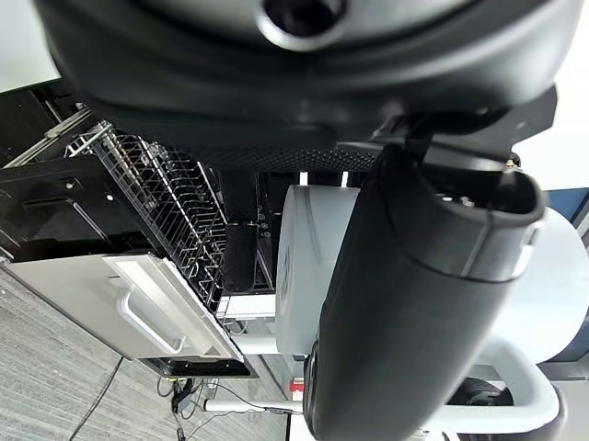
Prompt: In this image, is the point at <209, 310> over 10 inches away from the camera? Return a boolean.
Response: True

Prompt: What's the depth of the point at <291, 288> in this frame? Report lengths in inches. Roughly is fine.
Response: 4 inches.

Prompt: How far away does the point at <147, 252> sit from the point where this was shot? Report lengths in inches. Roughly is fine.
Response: 15 inches.

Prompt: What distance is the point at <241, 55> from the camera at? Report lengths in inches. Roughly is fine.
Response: 2 inches.

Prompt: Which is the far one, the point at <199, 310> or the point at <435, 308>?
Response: The point at <199, 310>.

